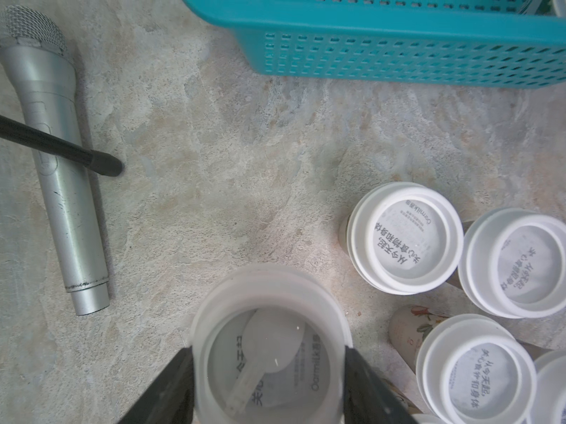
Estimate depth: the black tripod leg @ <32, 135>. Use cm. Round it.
about 15 cm
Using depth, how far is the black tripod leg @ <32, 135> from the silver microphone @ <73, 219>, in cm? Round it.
about 6 cm
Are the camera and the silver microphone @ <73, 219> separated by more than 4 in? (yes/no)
yes
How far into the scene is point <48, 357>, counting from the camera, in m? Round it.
about 0.21 m
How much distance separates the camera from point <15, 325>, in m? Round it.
about 0.21 m
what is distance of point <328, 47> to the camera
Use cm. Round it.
about 17 cm
